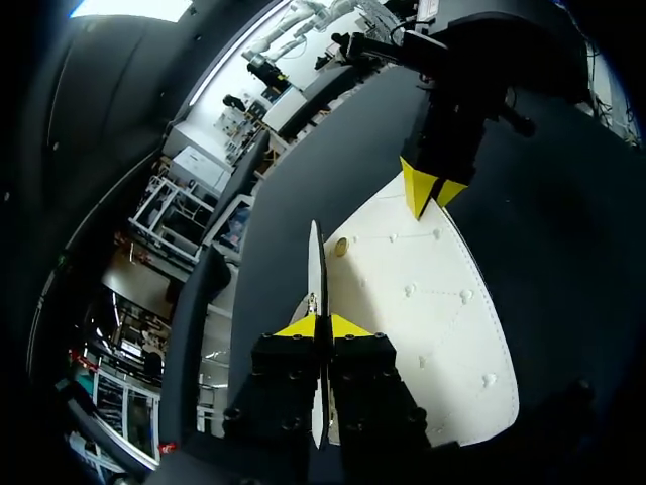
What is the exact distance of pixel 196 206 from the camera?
370.3 centimetres

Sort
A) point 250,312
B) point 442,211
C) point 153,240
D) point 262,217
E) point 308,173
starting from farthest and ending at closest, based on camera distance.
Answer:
1. point 153,240
2. point 262,217
3. point 308,173
4. point 250,312
5. point 442,211

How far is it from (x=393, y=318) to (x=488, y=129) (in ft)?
0.822

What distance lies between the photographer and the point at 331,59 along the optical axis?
330.7 centimetres

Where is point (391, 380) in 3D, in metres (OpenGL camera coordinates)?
(0.025, -0.051, -0.063)

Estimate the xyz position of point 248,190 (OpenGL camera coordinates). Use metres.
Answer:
(-0.536, 0.362, -1.461)

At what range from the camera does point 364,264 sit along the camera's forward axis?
169 mm

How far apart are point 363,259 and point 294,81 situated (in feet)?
17.251

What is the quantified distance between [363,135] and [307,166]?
0.611 feet

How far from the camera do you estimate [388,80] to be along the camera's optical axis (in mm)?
470

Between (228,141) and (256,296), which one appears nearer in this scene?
(256,296)

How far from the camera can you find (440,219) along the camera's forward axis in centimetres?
12.6

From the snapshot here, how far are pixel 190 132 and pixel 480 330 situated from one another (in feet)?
20.176

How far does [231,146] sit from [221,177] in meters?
1.000

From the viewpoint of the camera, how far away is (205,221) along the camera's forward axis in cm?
369.6

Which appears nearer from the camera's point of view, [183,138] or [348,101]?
[348,101]

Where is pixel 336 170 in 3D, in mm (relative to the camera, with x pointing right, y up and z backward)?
(27, 136, -399)

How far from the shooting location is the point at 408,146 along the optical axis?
0.413 ft

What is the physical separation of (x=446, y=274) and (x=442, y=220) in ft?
0.120

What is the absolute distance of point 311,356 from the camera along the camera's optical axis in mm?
74

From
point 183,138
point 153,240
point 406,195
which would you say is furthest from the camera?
point 183,138

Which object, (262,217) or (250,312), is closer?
(250,312)

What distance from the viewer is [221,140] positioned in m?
4.804
